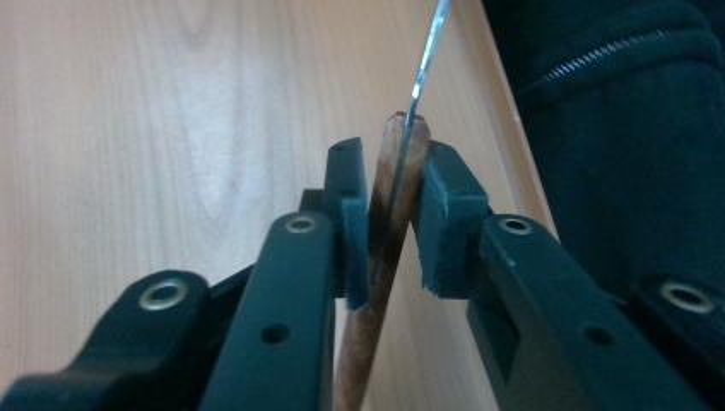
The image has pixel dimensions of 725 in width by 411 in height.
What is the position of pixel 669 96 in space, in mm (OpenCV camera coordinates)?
(121, -43, 145)

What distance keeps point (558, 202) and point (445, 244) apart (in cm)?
12.1

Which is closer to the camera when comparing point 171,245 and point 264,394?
point 264,394

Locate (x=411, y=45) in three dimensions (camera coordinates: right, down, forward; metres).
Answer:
(0.025, -0.081, 0.188)

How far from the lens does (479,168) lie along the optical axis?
173mm

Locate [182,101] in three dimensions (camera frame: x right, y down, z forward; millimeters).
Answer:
(-89, -51, 182)

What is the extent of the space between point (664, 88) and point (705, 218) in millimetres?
53

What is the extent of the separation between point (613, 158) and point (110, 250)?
0.738ft

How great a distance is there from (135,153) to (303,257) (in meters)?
0.151

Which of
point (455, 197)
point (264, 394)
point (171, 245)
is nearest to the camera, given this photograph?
point (264, 394)

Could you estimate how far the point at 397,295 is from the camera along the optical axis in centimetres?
16.1

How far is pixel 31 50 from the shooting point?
0.189 meters

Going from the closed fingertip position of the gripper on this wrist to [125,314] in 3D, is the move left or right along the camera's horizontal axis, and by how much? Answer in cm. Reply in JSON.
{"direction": "left", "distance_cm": 4.1}

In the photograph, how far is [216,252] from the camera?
0.544 ft

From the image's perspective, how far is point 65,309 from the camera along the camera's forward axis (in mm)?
161

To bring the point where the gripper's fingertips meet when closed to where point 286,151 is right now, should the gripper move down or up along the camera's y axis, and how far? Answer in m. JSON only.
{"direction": "up", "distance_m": 0.021}

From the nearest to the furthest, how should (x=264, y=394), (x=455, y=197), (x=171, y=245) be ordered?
(x=264, y=394) < (x=455, y=197) < (x=171, y=245)

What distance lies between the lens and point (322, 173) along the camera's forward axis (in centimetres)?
17.3

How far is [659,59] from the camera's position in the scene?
0.478 feet

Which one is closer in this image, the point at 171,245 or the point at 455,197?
the point at 455,197

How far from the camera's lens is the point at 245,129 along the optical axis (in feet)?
0.586

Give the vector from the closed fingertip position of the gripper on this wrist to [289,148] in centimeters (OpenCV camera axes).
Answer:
(-3.9, -2.3, 6.9)

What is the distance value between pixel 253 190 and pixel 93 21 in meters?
0.129

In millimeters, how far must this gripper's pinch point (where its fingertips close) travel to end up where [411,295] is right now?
70

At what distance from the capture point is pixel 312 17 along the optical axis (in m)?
0.192

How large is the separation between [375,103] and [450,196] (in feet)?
0.383

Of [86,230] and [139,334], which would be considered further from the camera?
[86,230]
